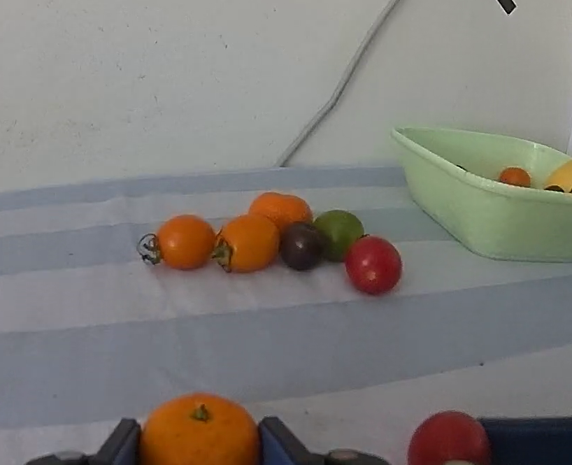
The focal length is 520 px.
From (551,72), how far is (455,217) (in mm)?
381

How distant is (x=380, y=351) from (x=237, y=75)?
307 mm

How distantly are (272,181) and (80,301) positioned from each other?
9.16 inches

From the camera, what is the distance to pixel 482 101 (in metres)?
0.553

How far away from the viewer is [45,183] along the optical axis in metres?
0.422

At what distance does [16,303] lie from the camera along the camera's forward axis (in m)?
0.231

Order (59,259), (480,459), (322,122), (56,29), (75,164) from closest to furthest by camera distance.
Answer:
(480,459) → (59,259) → (56,29) → (75,164) → (322,122)

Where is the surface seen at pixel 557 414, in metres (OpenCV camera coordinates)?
(0.119, 0.071, 0.191)

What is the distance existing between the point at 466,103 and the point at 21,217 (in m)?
0.461

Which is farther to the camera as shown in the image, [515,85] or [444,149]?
[515,85]

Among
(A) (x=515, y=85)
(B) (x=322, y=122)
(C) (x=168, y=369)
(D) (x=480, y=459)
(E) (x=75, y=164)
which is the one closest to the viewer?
(D) (x=480, y=459)

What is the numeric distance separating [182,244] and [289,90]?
0.840 ft

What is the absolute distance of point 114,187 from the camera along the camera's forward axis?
0.409m

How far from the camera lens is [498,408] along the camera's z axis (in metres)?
0.194

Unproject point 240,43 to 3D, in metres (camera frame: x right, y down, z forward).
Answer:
(-0.035, -0.166, 0.437)

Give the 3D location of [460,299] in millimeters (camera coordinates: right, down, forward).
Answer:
(95, 33, 270)

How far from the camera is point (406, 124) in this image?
0.532m

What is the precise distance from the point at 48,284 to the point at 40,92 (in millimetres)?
217

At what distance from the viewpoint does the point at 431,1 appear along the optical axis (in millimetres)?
482

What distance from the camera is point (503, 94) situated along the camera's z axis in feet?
1.842

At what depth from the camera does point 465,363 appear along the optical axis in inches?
8.64

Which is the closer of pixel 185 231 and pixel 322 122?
pixel 185 231

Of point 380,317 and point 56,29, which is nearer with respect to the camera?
point 380,317
